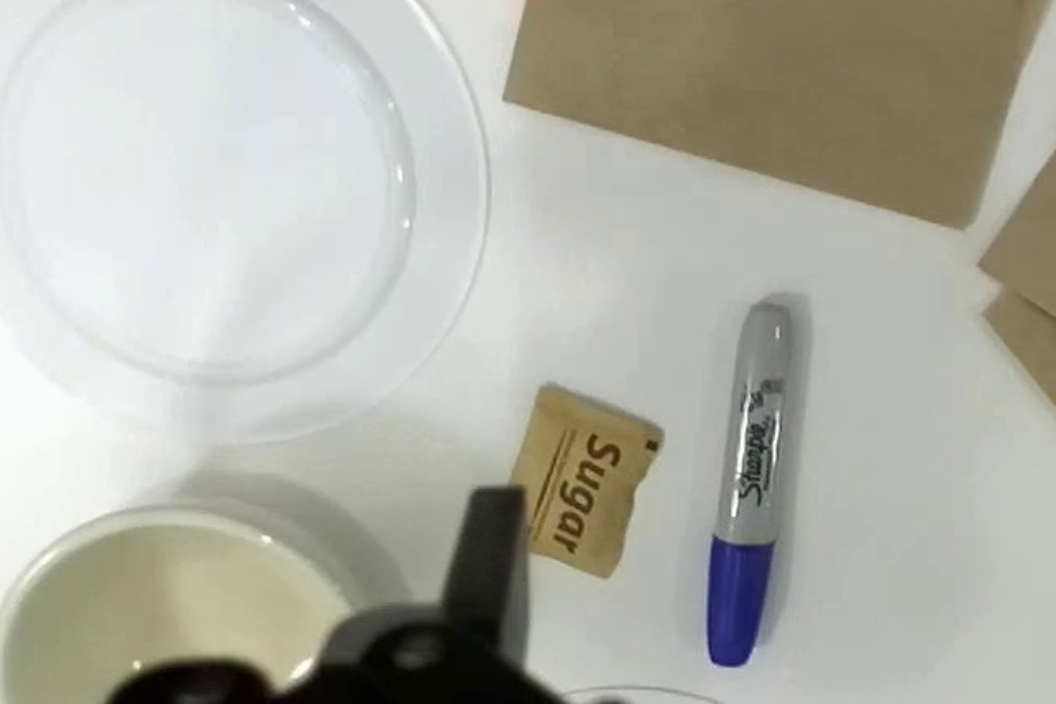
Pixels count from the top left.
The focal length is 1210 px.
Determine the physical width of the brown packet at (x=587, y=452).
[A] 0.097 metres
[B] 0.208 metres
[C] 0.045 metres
C
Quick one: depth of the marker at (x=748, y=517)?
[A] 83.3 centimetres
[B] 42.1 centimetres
B
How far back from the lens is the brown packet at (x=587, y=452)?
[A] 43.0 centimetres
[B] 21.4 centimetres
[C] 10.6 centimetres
A
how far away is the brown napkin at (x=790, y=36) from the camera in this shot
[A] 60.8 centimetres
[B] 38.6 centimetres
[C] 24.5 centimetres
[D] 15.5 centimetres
B
